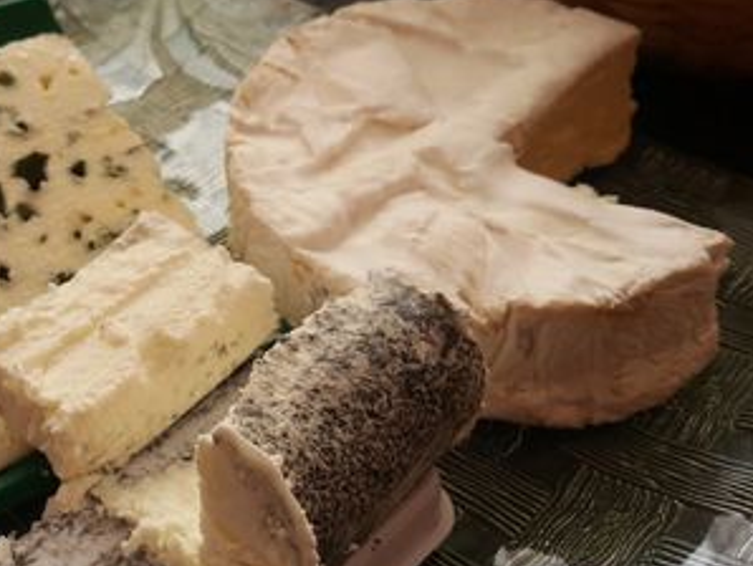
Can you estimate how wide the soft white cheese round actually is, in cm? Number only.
11
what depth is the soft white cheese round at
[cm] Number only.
42
